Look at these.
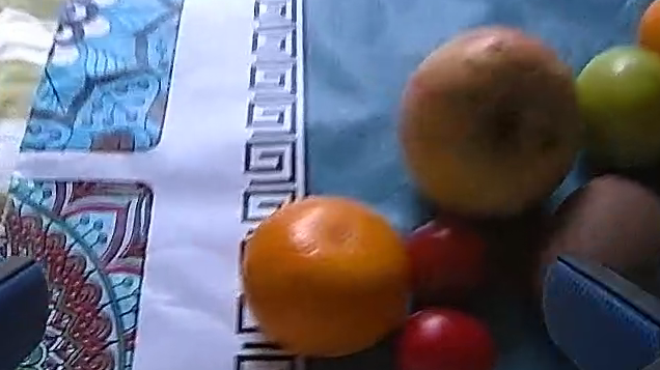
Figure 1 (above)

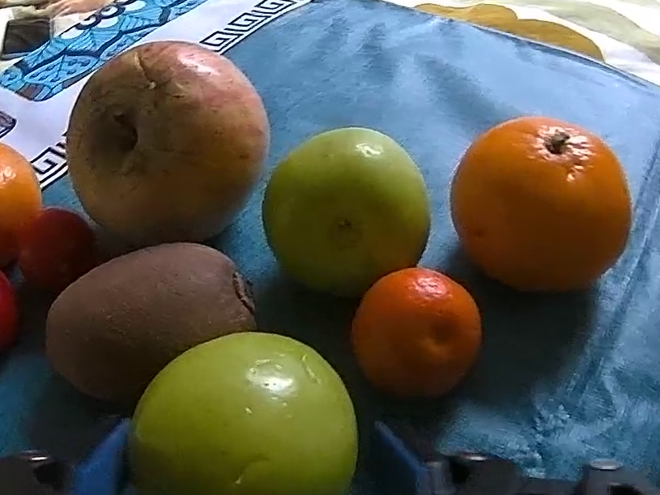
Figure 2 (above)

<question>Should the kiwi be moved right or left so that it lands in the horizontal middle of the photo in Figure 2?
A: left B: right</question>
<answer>B</answer>
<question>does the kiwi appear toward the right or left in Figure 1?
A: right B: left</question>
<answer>A</answer>
